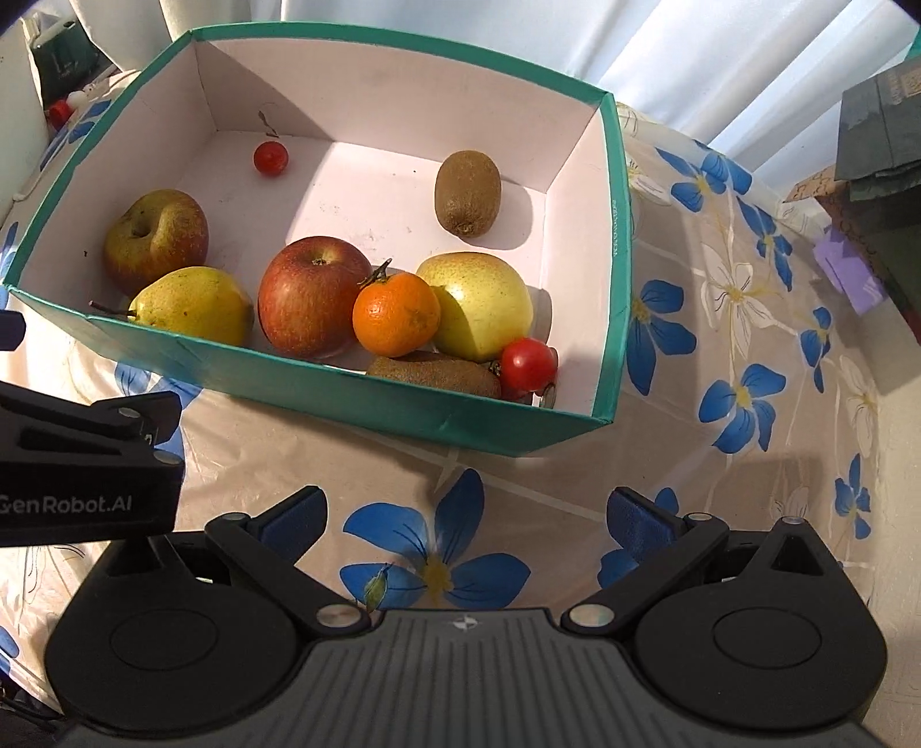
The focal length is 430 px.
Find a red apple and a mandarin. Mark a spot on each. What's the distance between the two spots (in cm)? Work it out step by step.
Red apple: at (311, 293), depth ≈ 18.7 cm
Mandarin: at (396, 313), depth ≈ 18.1 cm
Difference in the image plane ≈ 4.4 cm
Depth difference = 18.7 − 18.1 = 0.6 cm
Distance = √(difference in the image plane² + depth difference²) = √(4.4² + 0.6²) = 4.4 cm
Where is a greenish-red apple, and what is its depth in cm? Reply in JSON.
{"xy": [155, 239], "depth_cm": 17.6}
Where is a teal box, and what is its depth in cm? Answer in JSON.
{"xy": [619, 229], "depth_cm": 17.8}
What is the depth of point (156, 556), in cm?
6.2
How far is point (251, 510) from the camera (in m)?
0.209
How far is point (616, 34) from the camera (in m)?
0.299
